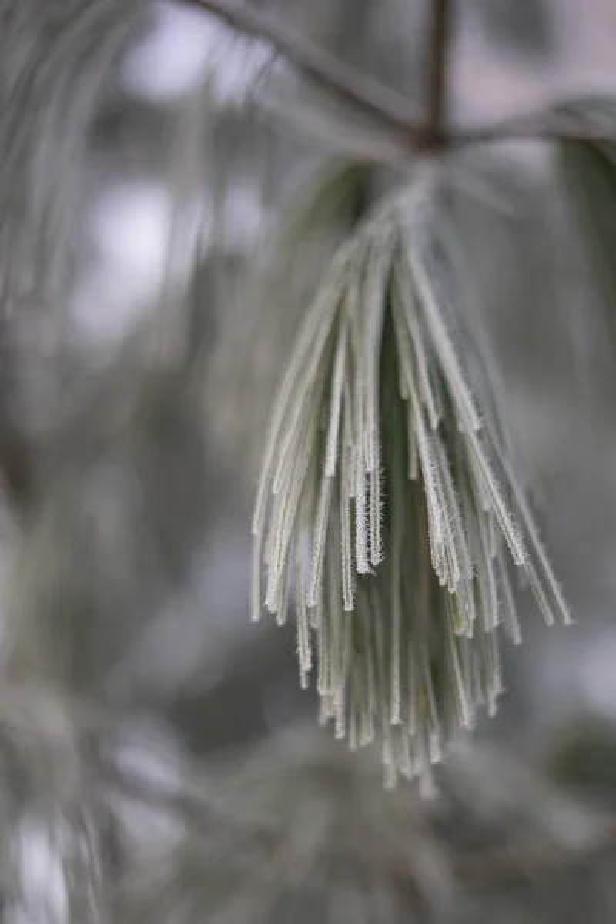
Planning a pinch grasp on the drooping needle bundle at (391, 507): how wide is it? Report lengths in inches.
2.0

